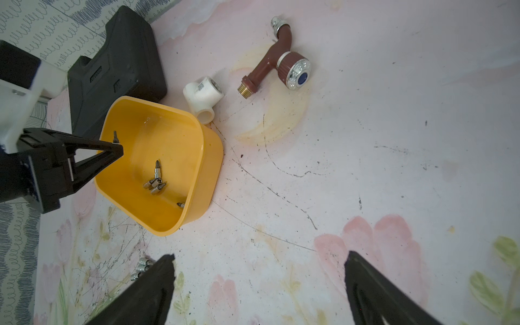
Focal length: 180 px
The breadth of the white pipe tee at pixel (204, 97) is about 6cm.
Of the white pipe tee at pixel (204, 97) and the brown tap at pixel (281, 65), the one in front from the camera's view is the brown tap.
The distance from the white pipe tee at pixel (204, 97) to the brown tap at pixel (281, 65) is 13cm.
